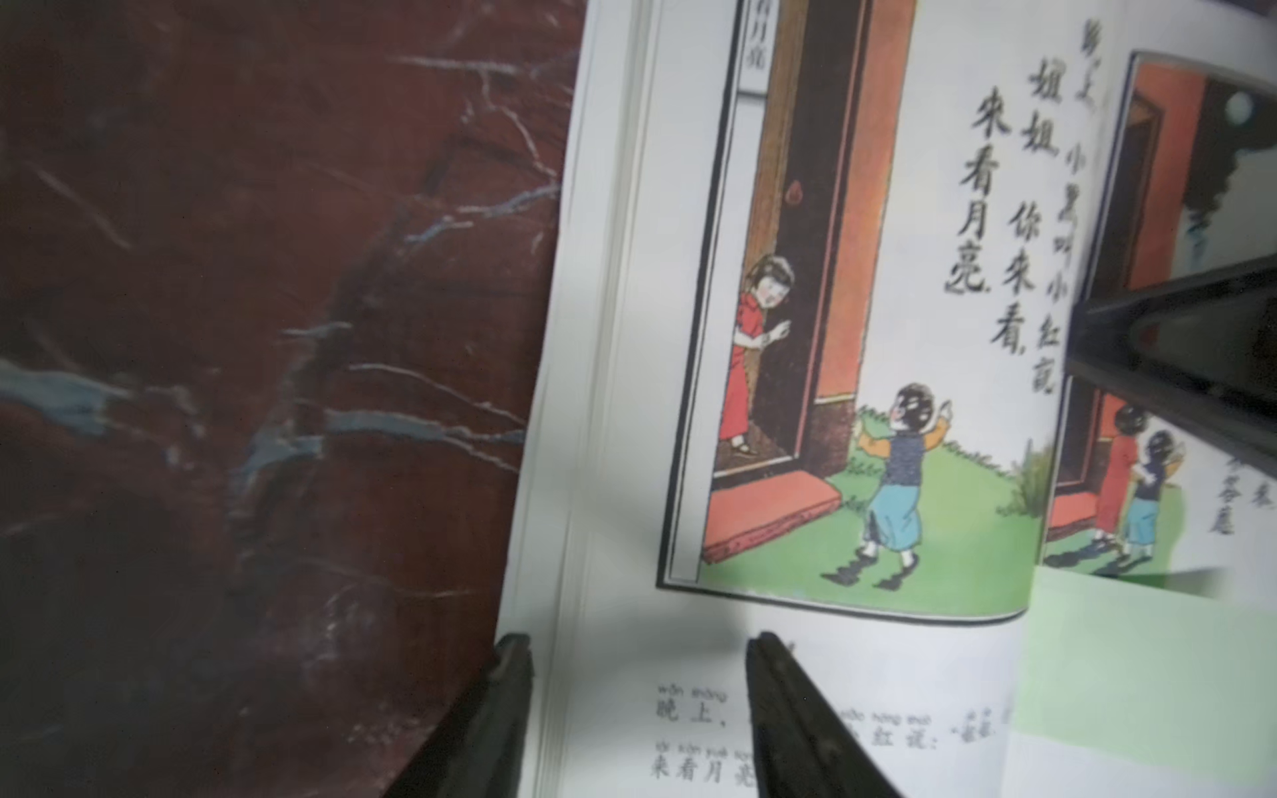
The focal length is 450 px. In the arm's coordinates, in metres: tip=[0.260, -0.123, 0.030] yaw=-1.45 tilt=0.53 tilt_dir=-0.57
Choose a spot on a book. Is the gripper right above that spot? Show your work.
Book: pixel (822, 458)
Where the gripper would land: (627, 633)
Gap right in the picture ≈ 0.043 m
Gap up in the picture ≈ 0.036 m
Picture right, in the arm's axes = (cos(yaw), sin(yaw)) = (cos(-1.45), sin(-1.45)) = (0.121, -0.993)
Picture up, in the arm's axes = (-sin(yaw), cos(yaw)) = (0.993, 0.121)
Move = gap right * picture right + gap up * picture up = 0.043 * (0.121, -0.993) + 0.036 * (0.993, 0.121) = (0.041, -0.038) m
Goal = tip + move = (0.260, -0.123) + (0.041, -0.038) = (0.301, -0.161) m
Distance to move = sqrt(0.041^2 + (-0.038)^2) = 0.056 m
Lined up (within 0.02 m)? 0.056 >= 0.02, so no
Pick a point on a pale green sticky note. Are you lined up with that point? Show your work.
Pale green sticky note: pixel (1146, 666)
Where the gripper would land: (627, 633)
Gap right in the picture ≈ 0.164 m
Gap up in the picture ≈ -0.033 m
Picture right, in the arm's axes = (cos(yaw), sin(yaw)) = (cos(-1.45), sin(-1.45)) = (0.121, -0.993)
Picture up, in the arm's axes = (-sin(yaw), cos(yaw)) = (0.993, 0.121)
Move = gap right * picture right + gap up * picture up = 0.164 * (0.121, -0.993) + (-0.033) * (0.993, 0.121) = (-0.013, -0.167) m
Goal = tip + move = (0.260, -0.123) + (-0.013, -0.167) = (0.247, -0.290) m
Distance to move = sqrt((-0.013)^2 + (-0.167)^2) = 0.168 m
Lined up (within 0.02 m)? 0.168 >= 0.02, so no
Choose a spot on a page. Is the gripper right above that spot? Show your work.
Page: pixel (853, 187)
Where the gripper would land: (627, 633)
Gap right in the picture ≈ 0.050 m
Gap up in the picture ≈ 0.093 m
Picture right, in the arm's axes = (cos(yaw), sin(yaw)) = (cos(-1.45), sin(-1.45)) = (0.121, -0.993)
Picture up, in the arm's axes = (-sin(yaw), cos(yaw)) = (0.993, 0.121)
Move = gap right * picture right + gap up * picture up = 0.050 * (0.121, -0.993) + 0.093 * (0.993, 0.121) = (0.098, -0.038) m
Goal = tip + move = (0.260, -0.123) + (0.098, -0.038) = (0.358, -0.161) m
Distance to move = sqrt(0.098^2 + (-0.038)^2) = 0.105 m
Lined up (within 0.02 m)? 0.105 >= 0.02, so no
